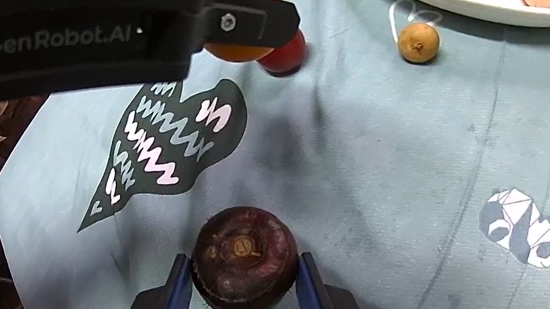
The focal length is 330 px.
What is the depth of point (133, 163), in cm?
24.0
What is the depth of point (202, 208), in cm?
19.4
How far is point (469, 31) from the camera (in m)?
0.17
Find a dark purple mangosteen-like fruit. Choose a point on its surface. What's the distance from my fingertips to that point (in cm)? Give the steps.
Where the fingertips would meet: at (249, 270), depth ≈ 12.9 cm
Dark purple mangosteen-like fruit: at (245, 262), depth ≈ 11.0 cm
Ahead = object depth - fingertip depth = 11.0 - 12.9 = -1.9 cm
Right of the fingertips ≈ -0.1 cm
Down from the fingertips ≈ -0.8 cm
Distance = √(ahead² + right² + down²) = √((-1.9)² + (-0.1)² + (-0.8)²) = 2.1 cm
